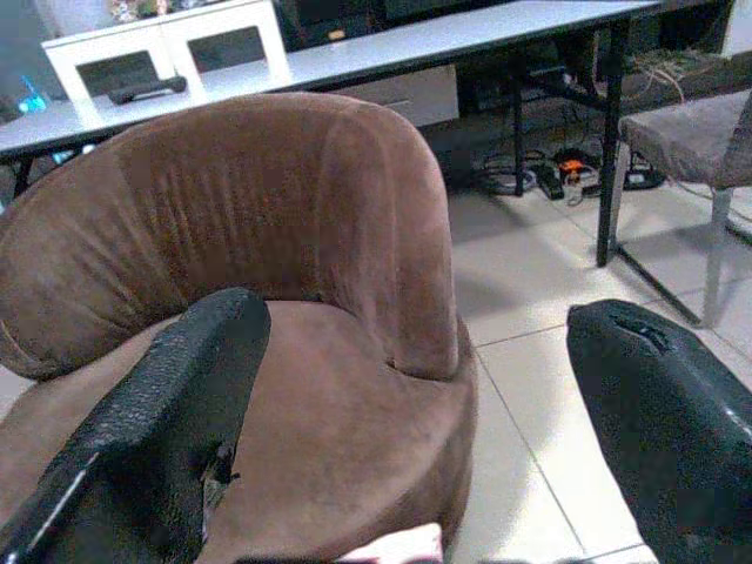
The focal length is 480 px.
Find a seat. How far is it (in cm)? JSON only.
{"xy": [696, 141], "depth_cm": 108.7}
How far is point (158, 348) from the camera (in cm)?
7.3
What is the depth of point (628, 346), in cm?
8.1
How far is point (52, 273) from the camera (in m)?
0.837
